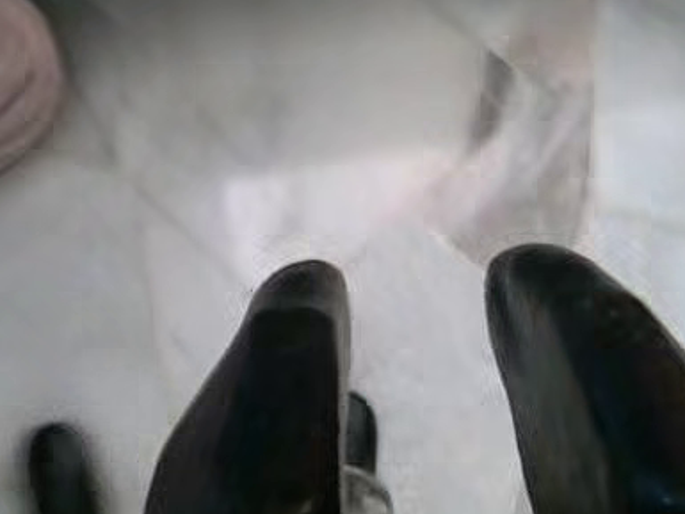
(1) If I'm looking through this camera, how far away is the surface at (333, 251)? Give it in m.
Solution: 0.674
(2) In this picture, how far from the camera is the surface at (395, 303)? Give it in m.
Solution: 0.667
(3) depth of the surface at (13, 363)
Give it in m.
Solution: 0.668
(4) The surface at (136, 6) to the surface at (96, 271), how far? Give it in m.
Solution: 0.296
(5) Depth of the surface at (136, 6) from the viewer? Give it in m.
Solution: 0.762
